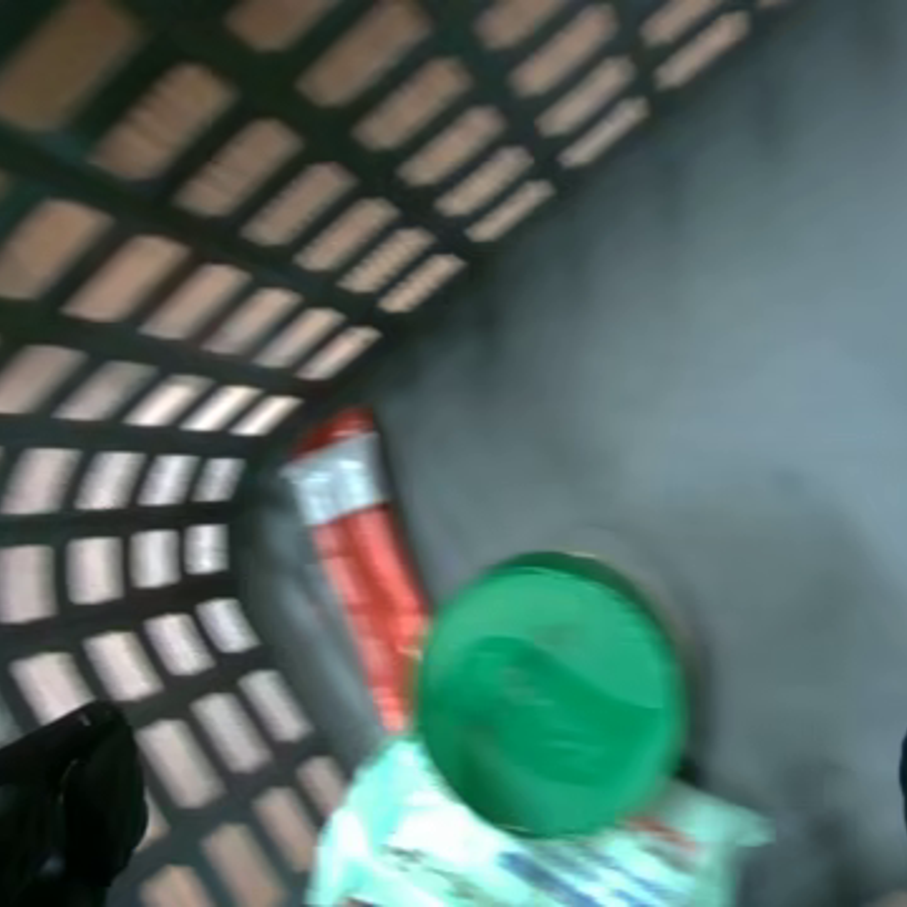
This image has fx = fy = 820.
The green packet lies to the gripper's left.
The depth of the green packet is 0.24 meters.
